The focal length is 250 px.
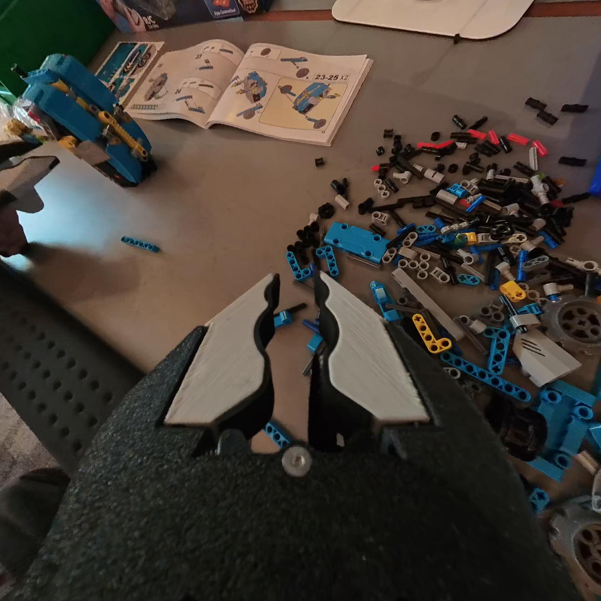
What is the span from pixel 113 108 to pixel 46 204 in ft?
0.725

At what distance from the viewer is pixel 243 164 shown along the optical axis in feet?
0.995

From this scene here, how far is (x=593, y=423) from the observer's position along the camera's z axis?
152mm

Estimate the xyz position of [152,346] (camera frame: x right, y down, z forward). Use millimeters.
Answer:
(-153, 47, 261)

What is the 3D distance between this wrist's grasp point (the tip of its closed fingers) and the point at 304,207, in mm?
137

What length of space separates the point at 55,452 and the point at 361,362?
308 millimetres

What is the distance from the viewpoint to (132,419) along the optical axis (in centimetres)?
6.3

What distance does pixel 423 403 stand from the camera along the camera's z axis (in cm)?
6.7

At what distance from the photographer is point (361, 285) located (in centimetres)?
22.2

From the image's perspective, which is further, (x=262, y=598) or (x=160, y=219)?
(x=160, y=219)

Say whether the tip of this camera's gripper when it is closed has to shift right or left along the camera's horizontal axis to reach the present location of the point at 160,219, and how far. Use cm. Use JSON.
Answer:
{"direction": "left", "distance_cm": 17.3}

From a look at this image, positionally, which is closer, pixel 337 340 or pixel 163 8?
pixel 337 340

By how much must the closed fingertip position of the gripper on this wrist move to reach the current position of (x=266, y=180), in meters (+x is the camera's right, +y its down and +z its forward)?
(-0.038, -0.122, 0.134)

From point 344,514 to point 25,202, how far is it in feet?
1.504

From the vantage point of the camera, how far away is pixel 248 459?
52mm

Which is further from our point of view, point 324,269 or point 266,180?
point 266,180

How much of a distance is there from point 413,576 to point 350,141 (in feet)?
1.043

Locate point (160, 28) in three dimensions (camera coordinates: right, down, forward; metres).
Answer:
(-0.250, -0.486, 0.450)

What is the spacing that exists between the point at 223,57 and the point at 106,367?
0.421 metres

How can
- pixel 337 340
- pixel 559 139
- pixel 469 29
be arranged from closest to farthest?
1. pixel 337 340
2. pixel 559 139
3. pixel 469 29

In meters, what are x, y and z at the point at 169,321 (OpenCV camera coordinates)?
(-0.137, 0.022, 0.265)

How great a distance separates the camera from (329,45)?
32.4cm

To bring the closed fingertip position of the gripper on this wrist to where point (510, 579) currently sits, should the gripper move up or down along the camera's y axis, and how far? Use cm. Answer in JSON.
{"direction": "down", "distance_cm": 5.7}

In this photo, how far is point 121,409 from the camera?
6.5cm

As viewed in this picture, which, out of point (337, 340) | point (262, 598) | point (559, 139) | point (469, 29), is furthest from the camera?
point (469, 29)

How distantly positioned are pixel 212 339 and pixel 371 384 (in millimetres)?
54

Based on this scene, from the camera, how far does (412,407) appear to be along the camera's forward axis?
0.216 feet
